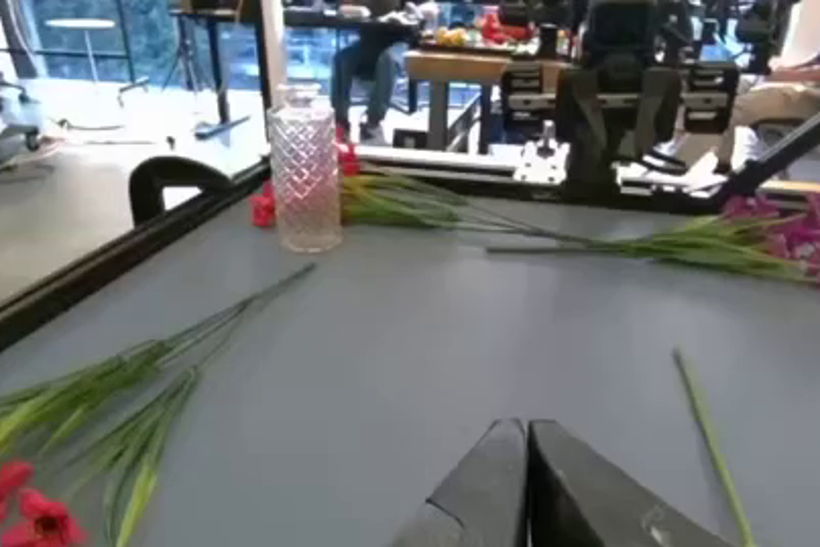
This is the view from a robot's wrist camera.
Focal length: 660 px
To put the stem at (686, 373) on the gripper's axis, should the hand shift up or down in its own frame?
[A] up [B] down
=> B
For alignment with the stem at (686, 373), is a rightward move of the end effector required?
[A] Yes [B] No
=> A
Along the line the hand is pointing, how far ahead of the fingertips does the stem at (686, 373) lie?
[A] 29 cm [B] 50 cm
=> A
